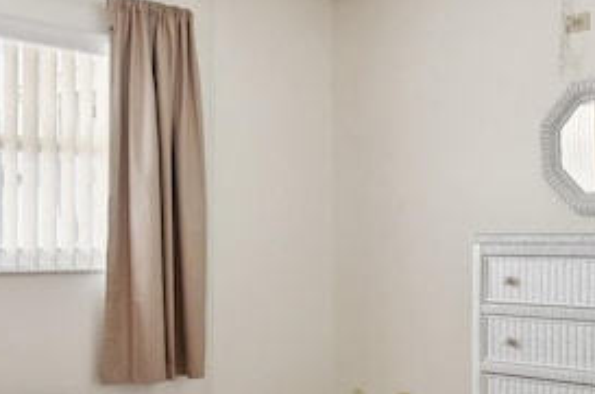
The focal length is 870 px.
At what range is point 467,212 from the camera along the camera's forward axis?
12.5 ft

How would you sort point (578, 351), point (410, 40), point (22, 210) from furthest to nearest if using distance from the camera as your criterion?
point (410, 40)
point (22, 210)
point (578, 351)

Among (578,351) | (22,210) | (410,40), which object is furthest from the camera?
(410,40)

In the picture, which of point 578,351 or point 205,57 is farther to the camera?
point 205,57

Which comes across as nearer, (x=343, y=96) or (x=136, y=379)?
(x=136, y=379)

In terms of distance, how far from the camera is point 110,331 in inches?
141

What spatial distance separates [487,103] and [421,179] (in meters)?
0.49

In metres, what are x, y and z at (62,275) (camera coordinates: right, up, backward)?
(-0.90, -0.31, -3.56)

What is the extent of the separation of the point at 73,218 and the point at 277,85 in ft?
3.96

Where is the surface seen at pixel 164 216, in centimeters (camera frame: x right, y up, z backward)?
(-53, -9, -368)

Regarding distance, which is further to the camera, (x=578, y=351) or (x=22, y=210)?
(x=22, y=210)

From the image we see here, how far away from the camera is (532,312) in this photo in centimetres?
286

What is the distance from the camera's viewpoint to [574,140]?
3390 mm

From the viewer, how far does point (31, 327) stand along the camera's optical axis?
3469mm

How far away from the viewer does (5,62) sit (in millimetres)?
3482

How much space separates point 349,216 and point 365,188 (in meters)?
0.17

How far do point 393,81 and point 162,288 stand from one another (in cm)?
147

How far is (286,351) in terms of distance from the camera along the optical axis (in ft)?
13.9

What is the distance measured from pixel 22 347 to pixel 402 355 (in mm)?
1643

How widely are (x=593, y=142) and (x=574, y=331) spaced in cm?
91

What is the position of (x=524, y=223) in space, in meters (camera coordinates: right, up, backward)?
(0.94, -0.11, -3.55)

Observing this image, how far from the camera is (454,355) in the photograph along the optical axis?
383 centimetres

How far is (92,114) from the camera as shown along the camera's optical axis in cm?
370
